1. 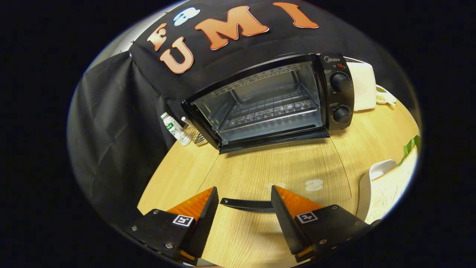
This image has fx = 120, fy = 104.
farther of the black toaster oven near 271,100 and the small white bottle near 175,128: the small white bottle
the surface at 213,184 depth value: 28.2 cm
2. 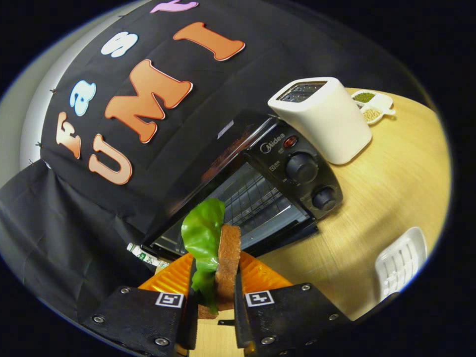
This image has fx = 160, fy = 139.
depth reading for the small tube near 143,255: 40.9 cm
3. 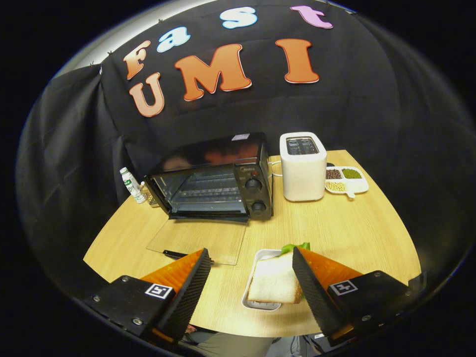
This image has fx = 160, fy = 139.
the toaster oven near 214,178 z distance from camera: 57.1 cm
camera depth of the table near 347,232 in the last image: 29.9 cm
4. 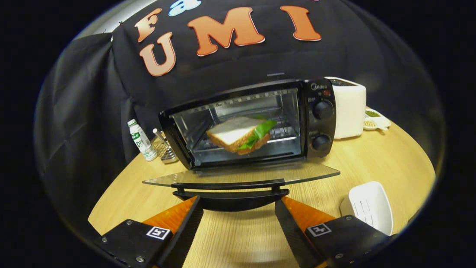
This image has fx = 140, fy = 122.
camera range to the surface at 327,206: 17.7 cm
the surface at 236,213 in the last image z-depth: 21.3 cm
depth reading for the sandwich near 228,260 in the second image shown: 10.2 cm
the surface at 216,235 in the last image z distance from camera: 17.7 cm
